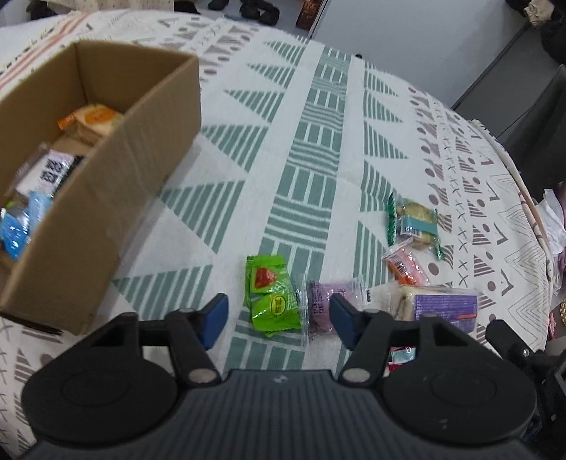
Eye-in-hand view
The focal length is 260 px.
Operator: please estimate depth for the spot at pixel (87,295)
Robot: 4.9 in.
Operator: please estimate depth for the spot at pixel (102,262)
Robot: 5.3 in.
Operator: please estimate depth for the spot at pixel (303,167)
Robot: 10.1 in.
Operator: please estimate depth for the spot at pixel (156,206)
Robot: 7.9 in.
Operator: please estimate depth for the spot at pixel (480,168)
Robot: 14.2 in.
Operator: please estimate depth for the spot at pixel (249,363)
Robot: 6.7 in.
